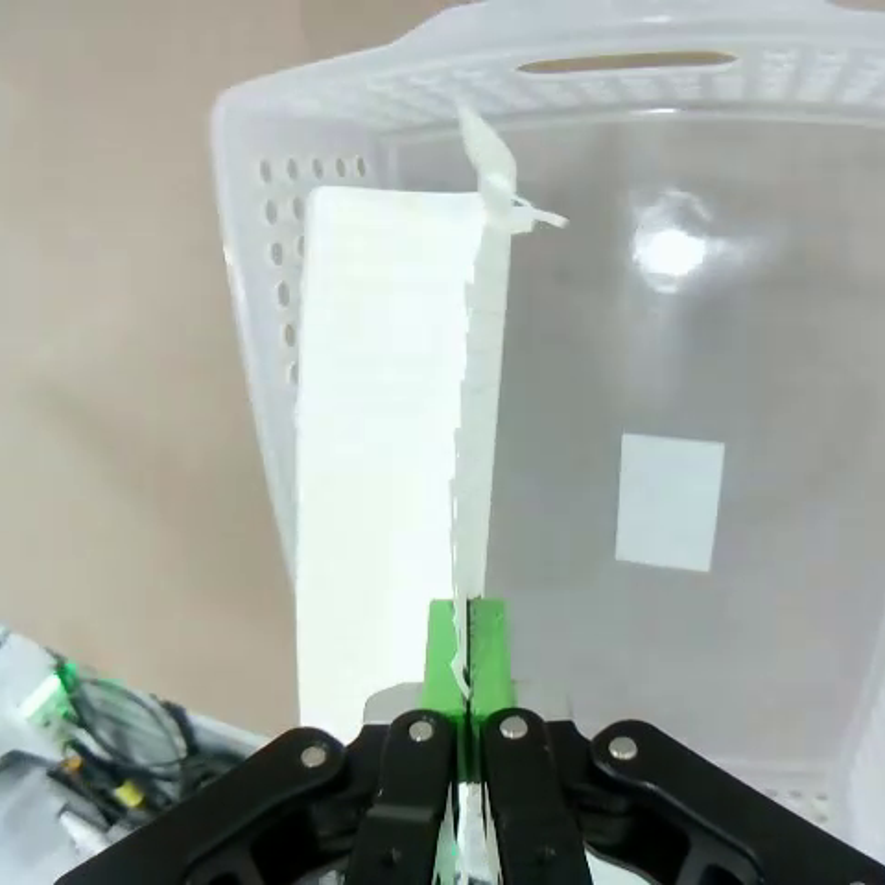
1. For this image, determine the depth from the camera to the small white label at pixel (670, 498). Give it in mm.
The depth is 229 mm.
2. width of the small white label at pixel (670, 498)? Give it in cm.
Just about 3.6 cm.
